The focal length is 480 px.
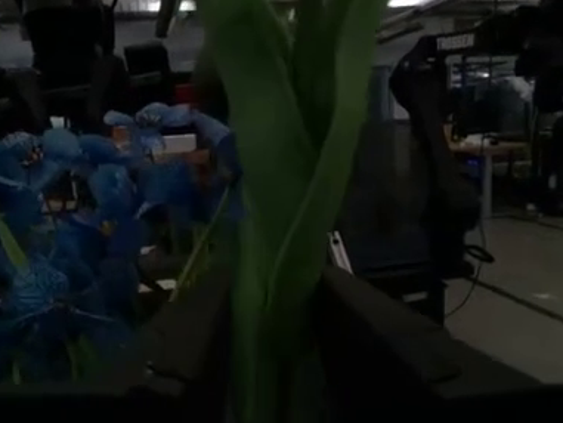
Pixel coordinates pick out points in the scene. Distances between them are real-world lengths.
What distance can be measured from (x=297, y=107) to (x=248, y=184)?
0.73 inches

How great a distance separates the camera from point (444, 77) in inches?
36.19

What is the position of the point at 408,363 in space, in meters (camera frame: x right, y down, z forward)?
(0.016, 0.020, 0.064)

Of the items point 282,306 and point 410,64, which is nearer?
point 282,306

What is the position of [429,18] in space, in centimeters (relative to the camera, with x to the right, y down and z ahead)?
(147.1, -194.2, 493.0)

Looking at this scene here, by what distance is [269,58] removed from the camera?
0.095 metres

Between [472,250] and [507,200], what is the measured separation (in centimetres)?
472.7

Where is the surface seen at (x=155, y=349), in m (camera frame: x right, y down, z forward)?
(-0.018, 0.019, 0.065)

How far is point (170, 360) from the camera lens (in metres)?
0.062

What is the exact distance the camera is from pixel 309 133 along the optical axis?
0.099 metres

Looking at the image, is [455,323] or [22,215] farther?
[455,323]

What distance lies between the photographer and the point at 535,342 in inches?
101.40

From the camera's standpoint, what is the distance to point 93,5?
0.409 meters

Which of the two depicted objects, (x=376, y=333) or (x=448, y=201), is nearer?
(x=376, y=333)

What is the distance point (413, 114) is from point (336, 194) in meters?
0.852

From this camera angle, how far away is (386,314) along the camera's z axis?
8.0 cm

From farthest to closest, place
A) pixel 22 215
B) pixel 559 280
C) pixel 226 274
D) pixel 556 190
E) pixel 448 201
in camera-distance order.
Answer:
pixel 556 190 > pixel 559 280 > pixel 448 201 > pixel 22 215 > pixel 226 274

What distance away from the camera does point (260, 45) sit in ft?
0.311

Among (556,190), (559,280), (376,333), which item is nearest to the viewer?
(376,333)

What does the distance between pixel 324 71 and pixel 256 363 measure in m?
0.061

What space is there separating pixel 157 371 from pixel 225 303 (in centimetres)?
2.7

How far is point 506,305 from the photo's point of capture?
120.49 inches
